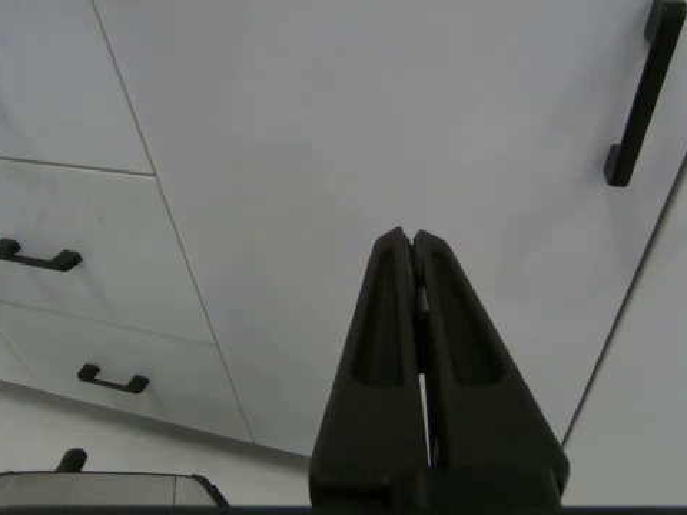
<question>distance from camera to the point at (129, 251)?</question>
<answer>about 47.5 cm</answer>
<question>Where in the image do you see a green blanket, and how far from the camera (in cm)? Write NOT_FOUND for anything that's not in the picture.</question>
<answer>NOT_FOUND</answer>
<question>I'd like the distance from the camera to the point at (465, 248).</question>
<answer>about 34.8 cm</answer>
<question>Locate a plain cabinet door with one point. Write NOT_FOUND for anything that's not in the picture.</question>
<answer>(351, 129)</answer>
